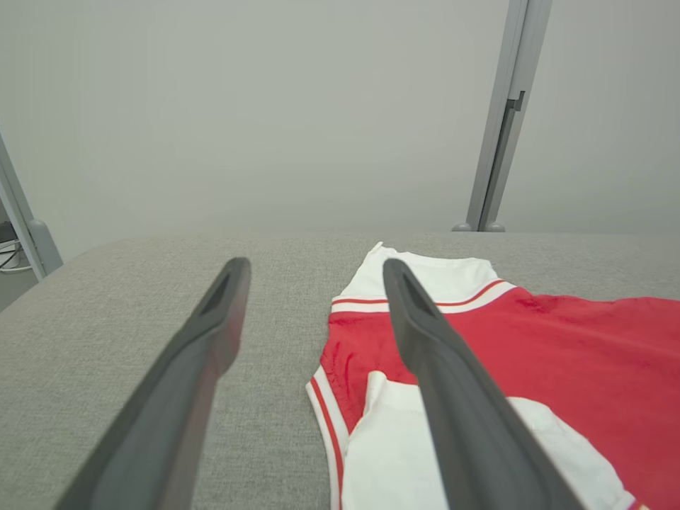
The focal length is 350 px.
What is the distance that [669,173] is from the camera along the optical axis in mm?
706

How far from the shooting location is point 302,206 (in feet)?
2.48

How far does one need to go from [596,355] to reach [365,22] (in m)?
0.58

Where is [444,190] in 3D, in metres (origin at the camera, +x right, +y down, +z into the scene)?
(0.218, -0.134, 0.733)

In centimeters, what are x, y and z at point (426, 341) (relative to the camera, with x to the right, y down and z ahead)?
(1.9, 1.9, 7.6)

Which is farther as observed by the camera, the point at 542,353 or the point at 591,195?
the point at 591,195

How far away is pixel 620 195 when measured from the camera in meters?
0.73

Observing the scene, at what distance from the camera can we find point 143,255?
41.4cm

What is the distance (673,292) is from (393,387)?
30.5cm

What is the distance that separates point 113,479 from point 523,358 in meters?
0.27

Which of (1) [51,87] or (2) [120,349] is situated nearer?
(2) [120,349]

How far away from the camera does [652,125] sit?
0.66m

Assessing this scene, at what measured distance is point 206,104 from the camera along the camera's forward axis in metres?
0.65

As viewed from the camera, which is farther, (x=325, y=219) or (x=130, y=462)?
(x=325, y=219)

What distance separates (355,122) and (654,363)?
0.56 metres

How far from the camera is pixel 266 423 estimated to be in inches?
8.42

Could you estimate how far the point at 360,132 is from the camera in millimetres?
671

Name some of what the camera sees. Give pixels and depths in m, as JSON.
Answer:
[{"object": "garment", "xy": [581, 368], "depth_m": 0.249}]
